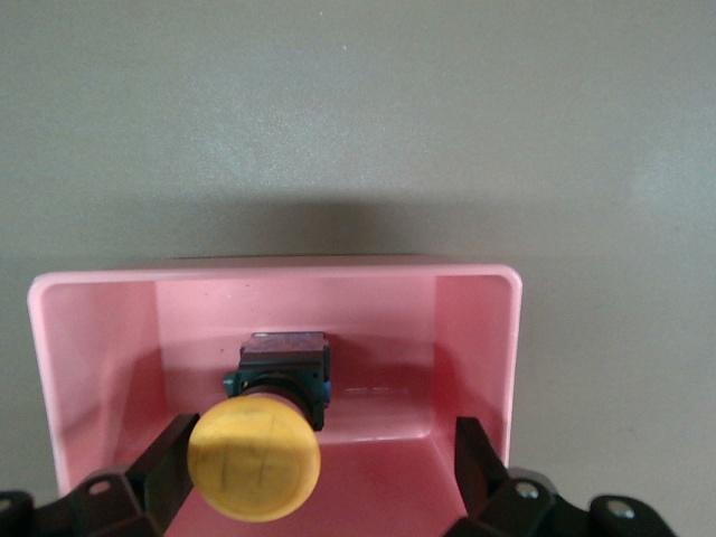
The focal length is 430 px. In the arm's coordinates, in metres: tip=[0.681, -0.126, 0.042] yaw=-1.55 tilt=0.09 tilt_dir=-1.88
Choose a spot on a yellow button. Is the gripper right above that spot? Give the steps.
Yellow button: pixel (254, 455)
Going straight down, the gripper lands at: (329, 381)
Gap right in the picture ≈ -0.023 m
Gap up in the picture ≈ 0.015 m, after correcting for the viewing angle (in raw pixels, the point is below the landing spot)
Picture right, in the arm's axes = (cos(yaw), sin(yaw)) = (cos(-1.55), sin(-1.55)) = (0.021, -1.000)
Picture up, in the arm's axes = (-sin(yaw), cos(yaw)) = (1.000, 0.021)
Move = gap right · picture right + gap up · picture up = -0.023 · (0.021, -1.000) + 0.015 · (1.000, 0.021) = (0.015, 0.023) m
Goal = tip + move = (0.681, -0.126) + (0.015, 0.023) = (0.696, -0.103) m
Length of the move = √(0.015² + 0.023²) = 0.027 m
Lined up (within 0.02 m)? 0.027 ≥ 0.02, so no
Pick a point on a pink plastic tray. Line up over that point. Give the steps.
Pink plastic tray: pixel (138, 344)
Going straight down, the gripper lands at: (329, 381)
Gap right in the picture ≈ -0.076 m
Gap up in the picture ≈ 0.030 m
Picture right, in the arm's axes = (cos(yaw), sin(yaw)) = (cos(-1.55), sin(-1.55)) = (0.021, -1.000)
Picture up, in the arm's axes = (-sin(yaw), cos(yaw)) = (1.000, 0.021)
Move = gap right · picture right + gap up · picture up = -0.076 · (0.021, -1.000) + 0.030 · (1.000, 0.021) = (0.028, 0.077) m
Goal = tip + move = (0.681, -0.126) + (0.028, 0.077) = (0.709, -0.049) m
Length of the move = √(0.028² + 0.077²) = 0.082 m
Lined up already (within 0.02 m)? 0.082 ≥ 0.02, so no
